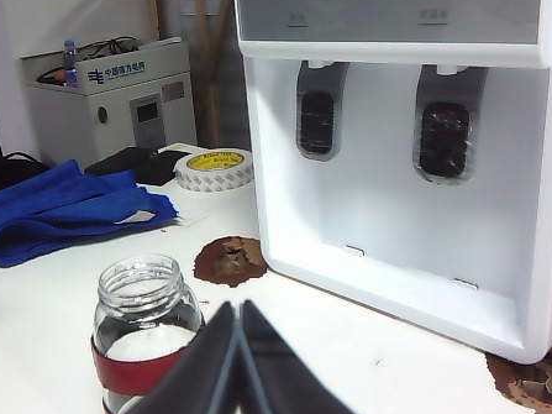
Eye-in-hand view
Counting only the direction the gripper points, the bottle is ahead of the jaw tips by 137 mm.
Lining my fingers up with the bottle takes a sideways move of 35 mm left.
